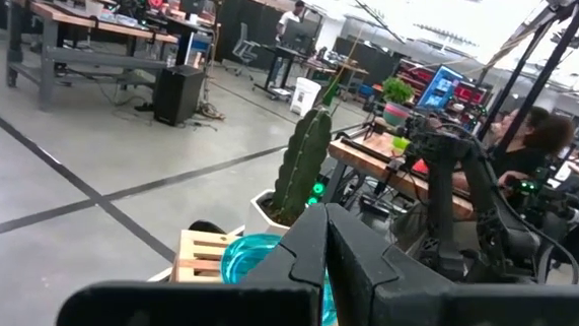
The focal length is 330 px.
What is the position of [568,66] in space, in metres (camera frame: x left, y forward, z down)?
(-3.287, 3.728, -1.135)

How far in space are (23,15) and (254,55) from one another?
312.3 cm

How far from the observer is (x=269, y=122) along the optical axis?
446.7 centimetres

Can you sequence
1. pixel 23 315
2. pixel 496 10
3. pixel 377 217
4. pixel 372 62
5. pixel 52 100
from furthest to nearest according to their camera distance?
pixel 372 62 → pixel 496 10 → pixel 52 100 → pixel 377 217 → pixel 23 315

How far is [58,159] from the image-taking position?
223.8 cm

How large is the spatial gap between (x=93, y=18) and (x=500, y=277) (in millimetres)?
3241

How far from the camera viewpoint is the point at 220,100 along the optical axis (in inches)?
182.68

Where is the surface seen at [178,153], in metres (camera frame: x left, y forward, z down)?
(0.955, 2.864, -0.079)

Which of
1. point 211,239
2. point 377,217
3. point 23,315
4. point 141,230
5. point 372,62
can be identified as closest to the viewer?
point 211,239

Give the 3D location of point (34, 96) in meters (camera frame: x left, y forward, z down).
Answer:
(2.286, 2.974, -0.593)

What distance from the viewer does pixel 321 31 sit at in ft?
16.510

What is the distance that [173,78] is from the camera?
320.8 cm

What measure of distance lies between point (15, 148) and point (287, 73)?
4.041m

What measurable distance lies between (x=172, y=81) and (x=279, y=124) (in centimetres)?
166.6

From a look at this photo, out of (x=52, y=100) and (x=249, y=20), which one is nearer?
(x=52, y=100)

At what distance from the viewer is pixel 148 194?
2214 millimetres

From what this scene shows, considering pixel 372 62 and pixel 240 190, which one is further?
pixel 372 62

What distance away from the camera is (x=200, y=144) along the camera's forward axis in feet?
10.400

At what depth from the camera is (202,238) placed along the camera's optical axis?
0.432m

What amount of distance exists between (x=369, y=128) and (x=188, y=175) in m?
1.433

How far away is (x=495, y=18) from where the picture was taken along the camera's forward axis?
13.253ft

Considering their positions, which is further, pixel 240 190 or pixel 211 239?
pixel 240 190

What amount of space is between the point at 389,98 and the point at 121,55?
2605 millimetres
